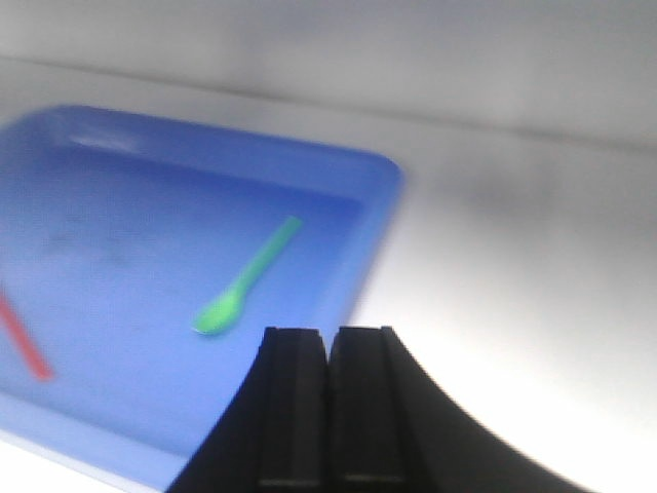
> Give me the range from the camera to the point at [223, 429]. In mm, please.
roughly 82 mm
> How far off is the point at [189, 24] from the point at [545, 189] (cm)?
roughly 38.4 cm
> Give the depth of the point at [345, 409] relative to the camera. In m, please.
roughly 0.093 m
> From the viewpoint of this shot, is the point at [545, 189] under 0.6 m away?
yes
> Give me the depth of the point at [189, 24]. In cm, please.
roughly 52.8 cm
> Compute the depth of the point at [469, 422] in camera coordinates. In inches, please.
roughly 3.2 in
